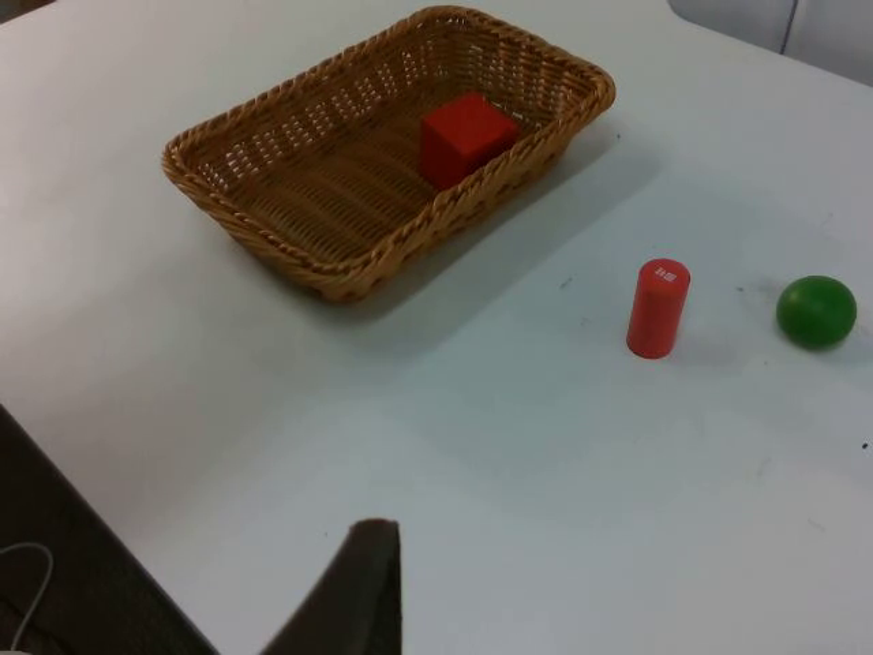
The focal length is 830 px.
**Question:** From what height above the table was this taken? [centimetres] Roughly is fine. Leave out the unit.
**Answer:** 39

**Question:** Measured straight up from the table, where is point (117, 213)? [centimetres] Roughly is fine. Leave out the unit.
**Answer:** 0

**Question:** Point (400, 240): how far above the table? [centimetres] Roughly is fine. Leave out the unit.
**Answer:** 6

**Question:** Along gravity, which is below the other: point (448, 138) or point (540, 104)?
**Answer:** point (540, 104)

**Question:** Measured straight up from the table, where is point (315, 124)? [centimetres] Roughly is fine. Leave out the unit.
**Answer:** 4

